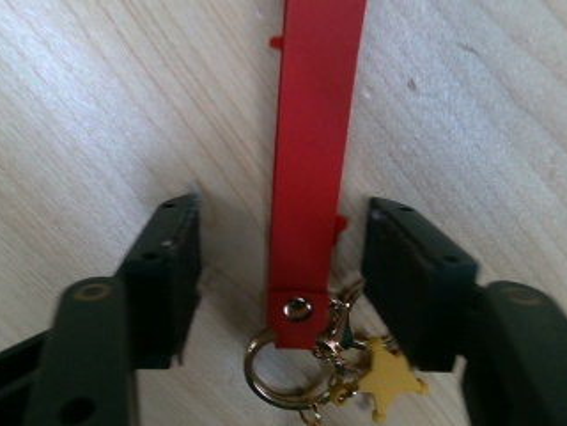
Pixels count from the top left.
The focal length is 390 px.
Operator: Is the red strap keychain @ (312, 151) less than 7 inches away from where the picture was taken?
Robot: yes
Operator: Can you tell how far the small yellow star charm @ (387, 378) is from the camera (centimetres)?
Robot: Close to 12 centimetres.
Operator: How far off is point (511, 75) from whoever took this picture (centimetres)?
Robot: 10 centimetres from the camera.
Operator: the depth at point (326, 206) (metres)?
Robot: About 0.09 metres from the camera.
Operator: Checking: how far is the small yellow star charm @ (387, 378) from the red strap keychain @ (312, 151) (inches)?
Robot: Approximately 3 inches.
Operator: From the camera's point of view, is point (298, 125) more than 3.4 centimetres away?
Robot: yes
